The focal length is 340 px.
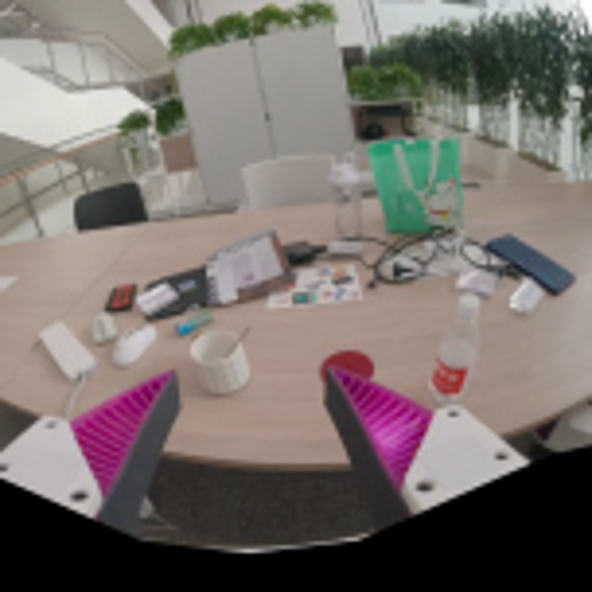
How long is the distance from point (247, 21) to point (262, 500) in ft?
11.95

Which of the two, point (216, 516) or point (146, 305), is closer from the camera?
point (146, 305)

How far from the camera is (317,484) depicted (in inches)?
53.01

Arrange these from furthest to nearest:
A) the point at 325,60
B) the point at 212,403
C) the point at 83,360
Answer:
the point at 325,60, the point at 83,360, the point at 212,403

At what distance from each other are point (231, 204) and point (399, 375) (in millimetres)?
3068

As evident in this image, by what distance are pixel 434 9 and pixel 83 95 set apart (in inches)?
279.59

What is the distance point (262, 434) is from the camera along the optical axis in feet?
1.55

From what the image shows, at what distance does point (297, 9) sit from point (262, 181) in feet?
8.10

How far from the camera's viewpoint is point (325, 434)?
0.46 metres

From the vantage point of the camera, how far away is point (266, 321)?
2.290ft

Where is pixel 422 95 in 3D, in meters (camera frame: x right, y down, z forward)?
(1.301, -1.855, 2.711)

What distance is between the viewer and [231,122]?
284.1 cm

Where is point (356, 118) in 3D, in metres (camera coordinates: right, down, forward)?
(0.644, -1.710, 3.004)

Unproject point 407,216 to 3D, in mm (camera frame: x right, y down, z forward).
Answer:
(311, -209, 889)

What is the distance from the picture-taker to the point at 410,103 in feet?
9.11

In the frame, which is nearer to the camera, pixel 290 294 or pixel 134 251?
pixel 290 294

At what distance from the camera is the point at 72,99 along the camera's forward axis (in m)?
3.75

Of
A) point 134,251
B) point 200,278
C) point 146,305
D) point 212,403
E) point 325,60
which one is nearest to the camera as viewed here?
point 212,403

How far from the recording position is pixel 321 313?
69.6 cm

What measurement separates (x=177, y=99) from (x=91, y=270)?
2.82m

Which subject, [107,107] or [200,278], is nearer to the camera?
[200,278]

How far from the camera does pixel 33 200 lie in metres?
3.39

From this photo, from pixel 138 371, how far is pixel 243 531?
3.399 ft
